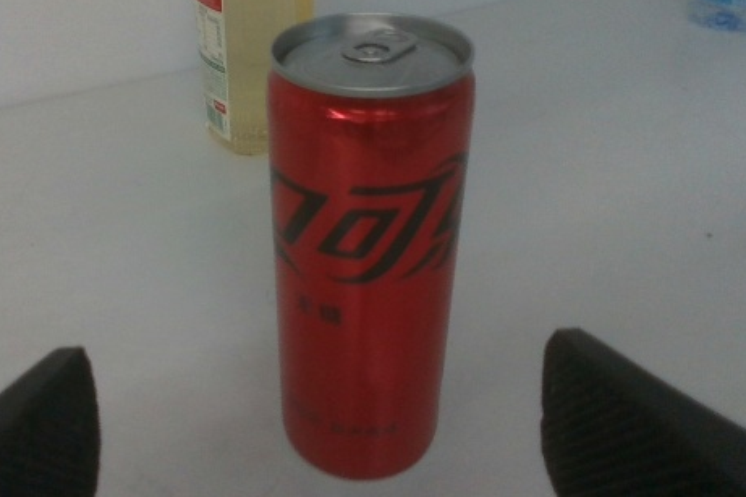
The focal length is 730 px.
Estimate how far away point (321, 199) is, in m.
0.188
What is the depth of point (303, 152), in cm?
18.4
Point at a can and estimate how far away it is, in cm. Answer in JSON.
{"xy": [369, 81], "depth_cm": 17.5}
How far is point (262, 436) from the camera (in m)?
0.272
